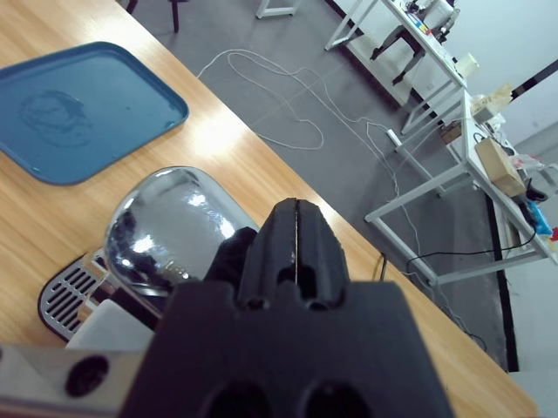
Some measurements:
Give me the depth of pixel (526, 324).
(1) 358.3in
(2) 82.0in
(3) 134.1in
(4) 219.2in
(2)
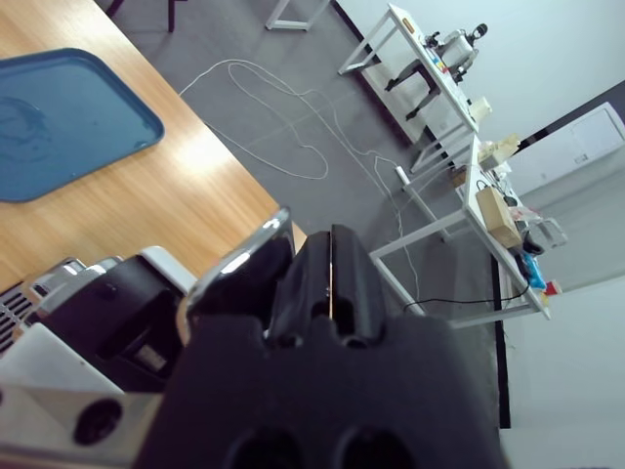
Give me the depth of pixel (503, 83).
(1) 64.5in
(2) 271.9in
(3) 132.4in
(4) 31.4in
(3)
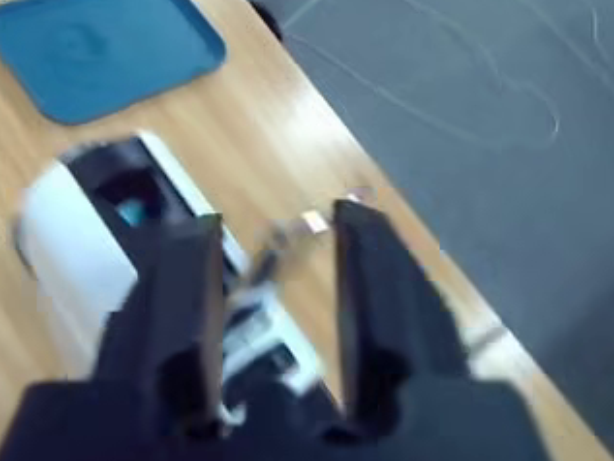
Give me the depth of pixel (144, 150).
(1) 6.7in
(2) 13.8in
(2)
